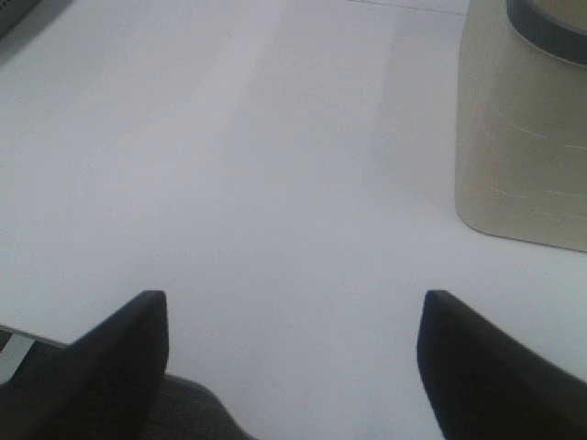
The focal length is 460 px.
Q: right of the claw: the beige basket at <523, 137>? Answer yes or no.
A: Yes.
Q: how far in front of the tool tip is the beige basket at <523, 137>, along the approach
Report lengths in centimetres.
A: The beige basket at <523, 137>: 20.9 centimeters.
